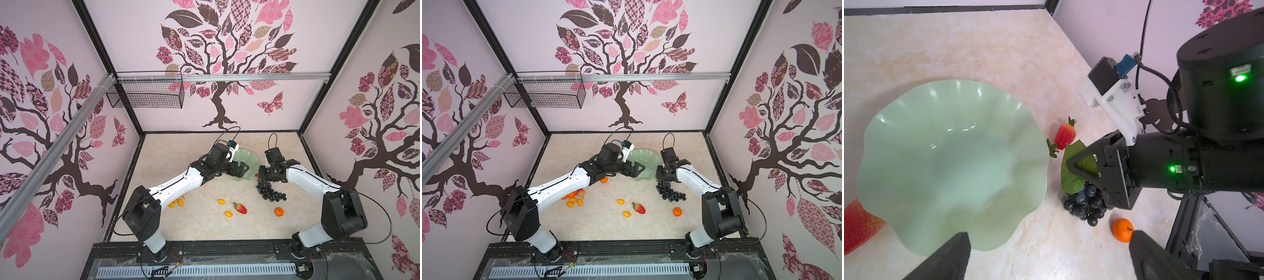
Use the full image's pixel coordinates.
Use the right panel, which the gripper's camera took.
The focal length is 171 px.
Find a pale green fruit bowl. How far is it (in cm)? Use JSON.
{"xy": [949, 163], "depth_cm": 26.9}
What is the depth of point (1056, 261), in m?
0.28
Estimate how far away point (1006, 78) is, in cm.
38.5
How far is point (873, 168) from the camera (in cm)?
18.5
